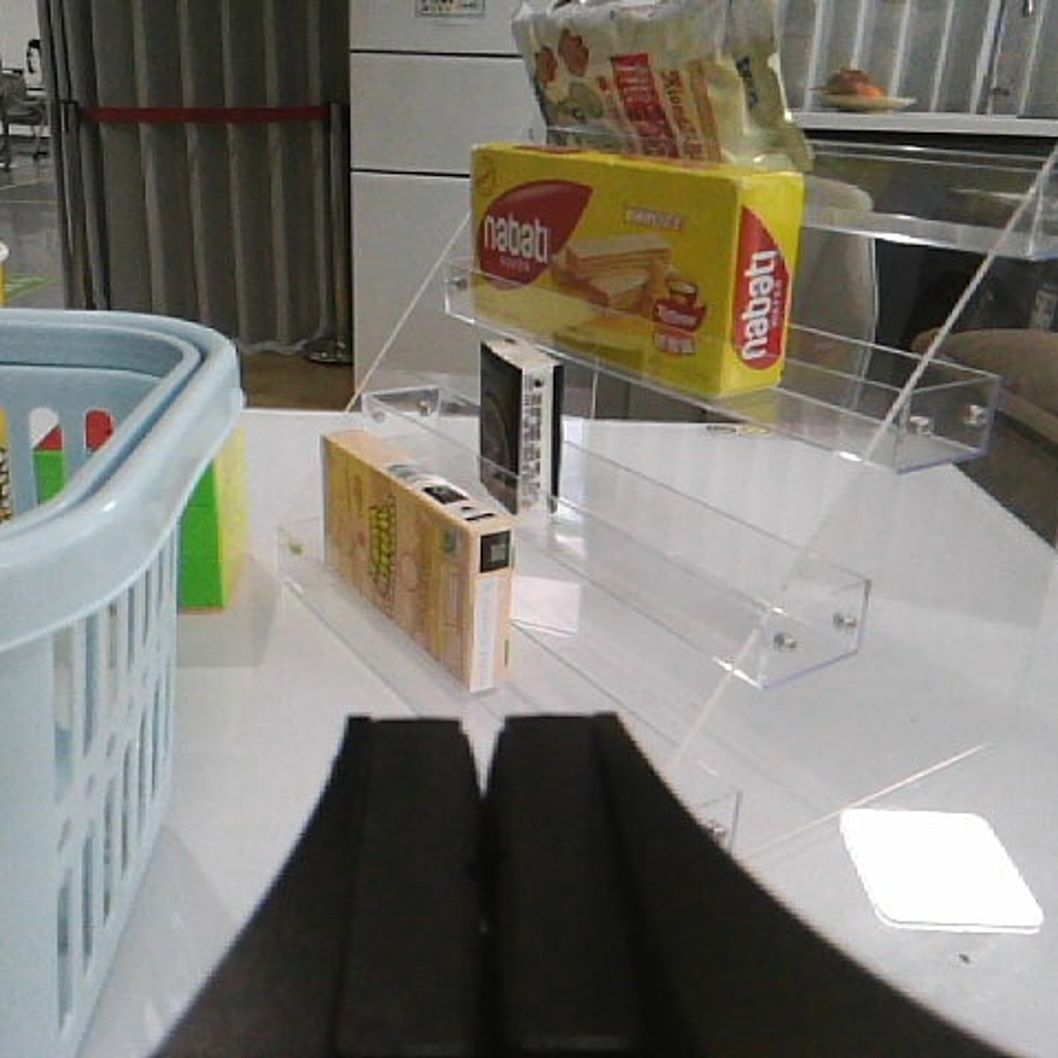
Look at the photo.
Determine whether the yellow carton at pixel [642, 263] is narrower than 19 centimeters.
yep

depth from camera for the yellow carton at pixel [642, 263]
Around 47.6 centimeters.

